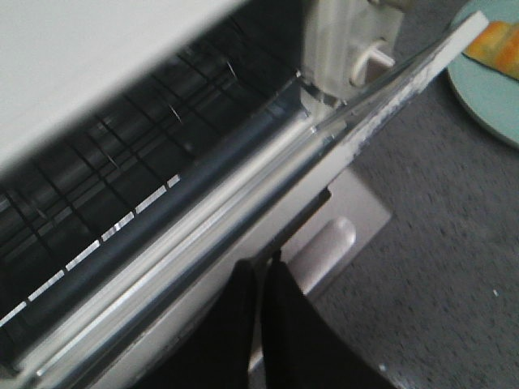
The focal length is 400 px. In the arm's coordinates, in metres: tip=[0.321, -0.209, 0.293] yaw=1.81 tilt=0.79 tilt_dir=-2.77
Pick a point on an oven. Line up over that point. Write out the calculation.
Oven: at (130, 228)
Going straight down, the gripper lands at: (282, 332)
Error right in the image ~ -0.108 m
Error up in the image ~ 0.067 m
Image right, in the arm's axes = (cos(yaw), sin(yaw)) = (cos(1.81), sin(1.81)) = (-0.237, 0.972)
Image up, in the arm's axes = (-sin(yaw), cos(yaw)) = (-0.972, -0.237)
Move = error right * image right + error up * image up = -0.108 * (-0.237, 0.972) + 0.067 * (-0.972, -0.237) = (-0.040, -0.121) m
New position = tip + move = (0.321, -0.209) + (-0.040, -0.121) = (0.281, -0.330) m
Distance to move = sqrt((-0.040)**2 + (-0.121)**2) = 0.127 m
Already lined up (within 0.02 m)? 0.127 >= 0.02, so no
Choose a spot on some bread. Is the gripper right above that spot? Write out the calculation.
Bread: at (495, 49)
Going straight down, the gripper lands at: (282, 332)
Error right in the image ~ 0.181 m
Error up in the image ~ 0.227 m
Image right, in the arm's axes = (cos(yaw), sin(yaw)) = (cos(1.81), sin(1.81)) = (-0.237, 0.972)
Image up, in the arm's axes = (-sin(yaw), cos(yaw)) = (-0.972, -0.237)
Move = error right * image right + error up * image up = 0.181 * (-0.237, 0.972) + 0.227 * (-0.972, -0.237) = (-0.264, 0.122) m
New position = tip + move = (0.321, -0.209) + (-0.264, 0.122) = (0.057, -0.087) m
Distance to move = sqrt((-0.264)**2 + 0.122**2) = 0.291 m
Lined up (within 0.02 m)? 0.291 >= 0.02, so no
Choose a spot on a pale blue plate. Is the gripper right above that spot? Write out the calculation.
Pale blue plate: at (489, 93)
Going straight down, the gripper lands at: (282, 332)
Error right in the image ~ 0.173 m
Error up in the image ~ 0.189 m
Image right, in the arm's axes = (cos(yaw), sin(yaw)) = (cos(1.81), sin(1.81)) = (-0.237, 0.972)
Image up, in the arm's axes = (-sin(yaw), cos(yaw)) = (-0.972, -0.237)
Move = error right * image right + error up * image up = 0.173 * (-0.237, 0.972) + 0.189 * (-0.972, -0.237) = (-0.225, 0.123) m
New position = tip + move = (0.321, -0.209) + (-0.225, 0.123) = (0.096, -0.086) m
Distance to move = sqrt((-0.225)**2 + 0.123**2) = 0.256 m
Lined up (within 0.02 m)? 0.256 >= 0.02, so no
